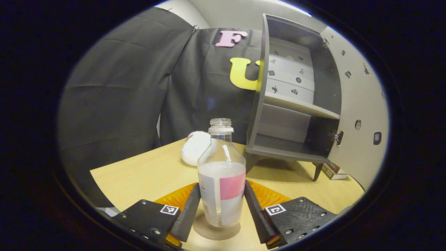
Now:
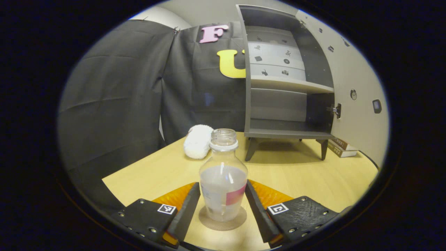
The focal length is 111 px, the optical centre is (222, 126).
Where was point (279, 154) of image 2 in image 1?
[274, 172]
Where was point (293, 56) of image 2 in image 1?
[305, 75]
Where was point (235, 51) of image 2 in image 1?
[249, 61]
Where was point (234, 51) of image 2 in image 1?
[247, 61]
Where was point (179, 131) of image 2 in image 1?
[176, 133]
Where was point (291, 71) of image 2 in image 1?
[301, 91]
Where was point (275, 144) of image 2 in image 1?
[271, 160]
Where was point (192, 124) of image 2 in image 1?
[191, 128]
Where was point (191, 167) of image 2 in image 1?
[187, 173]
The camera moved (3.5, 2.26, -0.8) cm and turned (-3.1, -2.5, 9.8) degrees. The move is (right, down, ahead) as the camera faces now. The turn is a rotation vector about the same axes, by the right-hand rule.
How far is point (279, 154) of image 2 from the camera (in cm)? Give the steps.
Match in image 1: (274, 172)
Lens distortion: too large to triangulate
Depth by eye ≈ 44.6 cm
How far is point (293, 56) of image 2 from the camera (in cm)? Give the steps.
Match in image 1: (305, 75)
Lens distortion: too large to triangulate
Depth by eye ≈ 47.1 cm
